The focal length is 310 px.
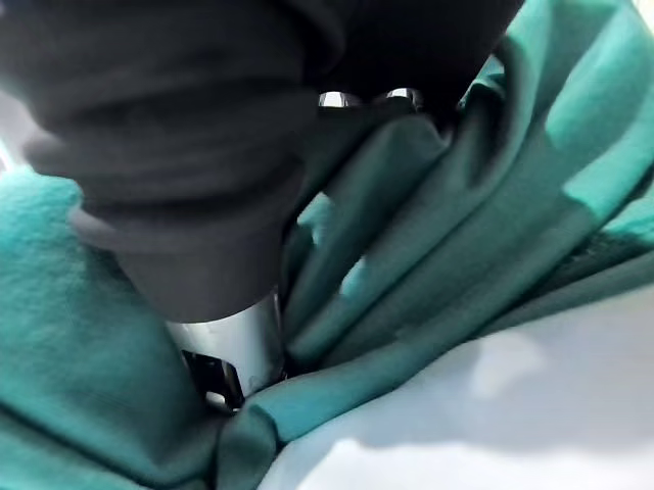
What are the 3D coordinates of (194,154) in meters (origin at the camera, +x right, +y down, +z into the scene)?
(-0.017, -0.014, 0.042)

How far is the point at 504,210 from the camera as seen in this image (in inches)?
2.77

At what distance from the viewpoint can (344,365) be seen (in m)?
0.072

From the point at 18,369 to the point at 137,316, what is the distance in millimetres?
32

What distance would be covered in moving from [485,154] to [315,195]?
0.039 m

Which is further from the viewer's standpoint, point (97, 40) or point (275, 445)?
point (275, 445)

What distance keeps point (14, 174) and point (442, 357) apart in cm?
10.0

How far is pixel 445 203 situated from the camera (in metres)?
0.068

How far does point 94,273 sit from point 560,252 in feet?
0.340

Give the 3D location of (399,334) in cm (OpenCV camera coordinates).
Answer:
(1.9, 1.8, 7.3)

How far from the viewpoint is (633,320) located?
66 millimetres

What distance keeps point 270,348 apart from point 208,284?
0.077ft

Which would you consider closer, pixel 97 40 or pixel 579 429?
pixel 97 40

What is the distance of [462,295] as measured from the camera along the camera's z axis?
74 millimetres

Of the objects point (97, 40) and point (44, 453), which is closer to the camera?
point (97, 40)

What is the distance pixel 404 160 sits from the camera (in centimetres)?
6.9

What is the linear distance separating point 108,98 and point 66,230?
0.038 metres

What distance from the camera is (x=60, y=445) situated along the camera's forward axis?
61mm

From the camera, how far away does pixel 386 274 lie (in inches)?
2.76

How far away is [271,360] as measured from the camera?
0.235 feet

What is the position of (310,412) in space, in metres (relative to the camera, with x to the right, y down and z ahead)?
(-0.002, 0.036, 0.071)
